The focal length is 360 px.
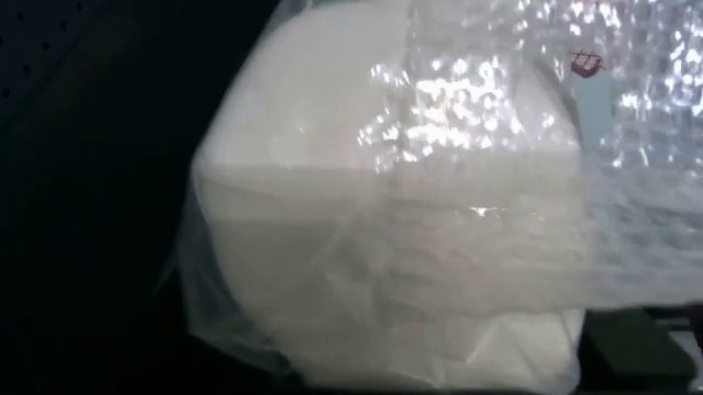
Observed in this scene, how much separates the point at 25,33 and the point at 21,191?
0.126 meters

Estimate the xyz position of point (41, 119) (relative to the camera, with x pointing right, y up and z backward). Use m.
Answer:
(-0.222, 0.061, -0.260)

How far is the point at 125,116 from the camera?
0.852 feet

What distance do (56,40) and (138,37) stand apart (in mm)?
60

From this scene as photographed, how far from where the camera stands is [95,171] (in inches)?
9.61

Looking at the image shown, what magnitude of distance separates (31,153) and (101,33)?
0.112 metres

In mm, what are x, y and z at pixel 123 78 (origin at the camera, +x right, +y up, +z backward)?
(-172, 95, -274)

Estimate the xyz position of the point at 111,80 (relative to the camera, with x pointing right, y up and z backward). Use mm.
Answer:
(-181, 93, -274)

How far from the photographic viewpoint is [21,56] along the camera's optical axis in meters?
0.267

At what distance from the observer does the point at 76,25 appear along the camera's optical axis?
290 millimetres

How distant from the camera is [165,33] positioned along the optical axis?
0.289 m

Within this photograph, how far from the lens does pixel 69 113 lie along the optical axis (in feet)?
0.863

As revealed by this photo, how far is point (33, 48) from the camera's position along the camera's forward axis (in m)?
0.272

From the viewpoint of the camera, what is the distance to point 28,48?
27.0cm

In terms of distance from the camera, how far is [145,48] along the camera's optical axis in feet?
0.929
